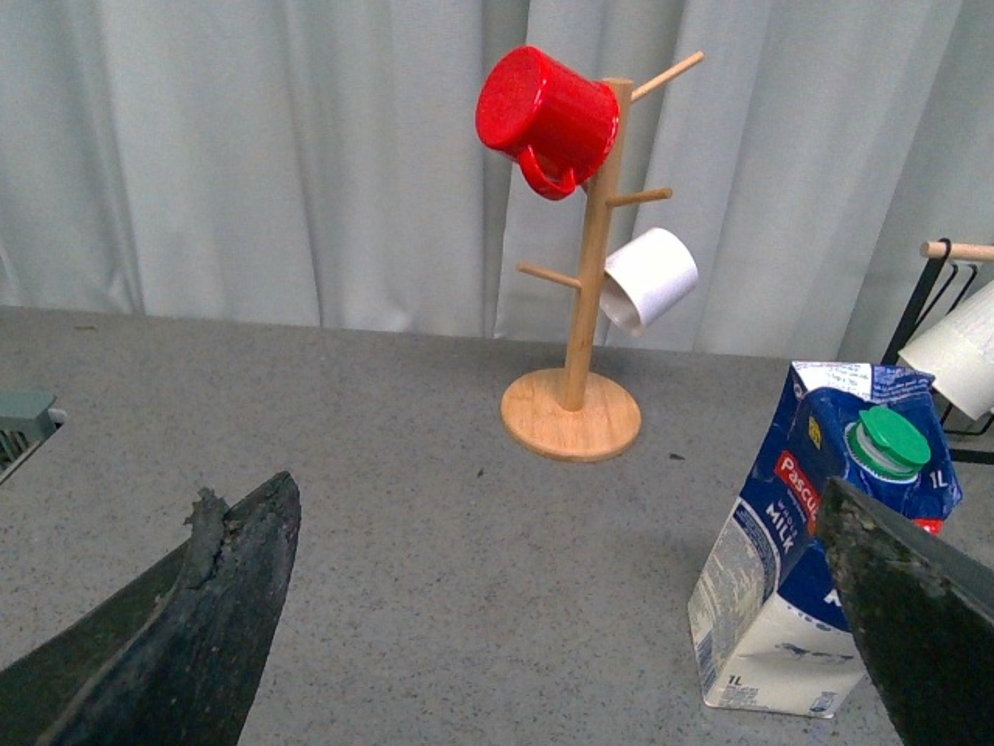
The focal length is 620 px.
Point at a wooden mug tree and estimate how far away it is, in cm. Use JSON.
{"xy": [567, 412], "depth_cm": 57.6}
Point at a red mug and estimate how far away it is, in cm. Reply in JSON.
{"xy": [550, 117], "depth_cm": 37.9}
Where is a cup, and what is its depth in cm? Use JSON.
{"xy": [649, 272], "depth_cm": 50.0}
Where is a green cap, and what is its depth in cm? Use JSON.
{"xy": [886, 442], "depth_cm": 25.8}
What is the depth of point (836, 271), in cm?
64.5
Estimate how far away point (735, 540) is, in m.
0.362
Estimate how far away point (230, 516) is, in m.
0.085
